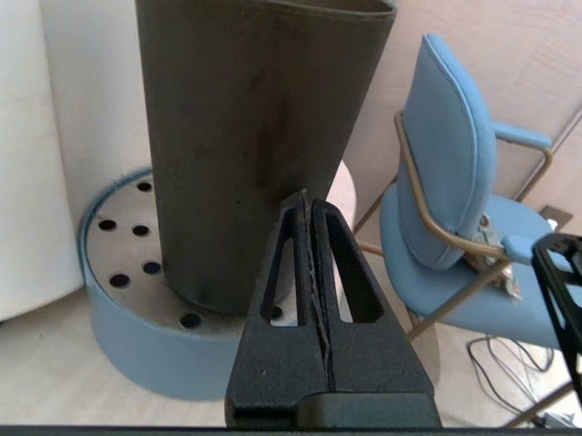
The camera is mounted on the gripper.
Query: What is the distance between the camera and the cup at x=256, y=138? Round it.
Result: 12 cm.
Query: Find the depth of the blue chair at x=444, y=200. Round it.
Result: 67 cm.
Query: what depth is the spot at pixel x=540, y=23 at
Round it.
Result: 99 cm.
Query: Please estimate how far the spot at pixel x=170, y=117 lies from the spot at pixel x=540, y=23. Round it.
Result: 116 cm.
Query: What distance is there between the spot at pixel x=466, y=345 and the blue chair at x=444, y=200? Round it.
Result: 79 cm.
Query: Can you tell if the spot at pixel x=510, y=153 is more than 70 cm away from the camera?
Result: Yep.
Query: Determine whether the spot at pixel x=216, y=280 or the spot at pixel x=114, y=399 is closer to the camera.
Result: The spot at pixel x=216, y=280.
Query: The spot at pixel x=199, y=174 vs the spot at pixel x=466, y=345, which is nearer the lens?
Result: The spot at pixel x=199, y=174.
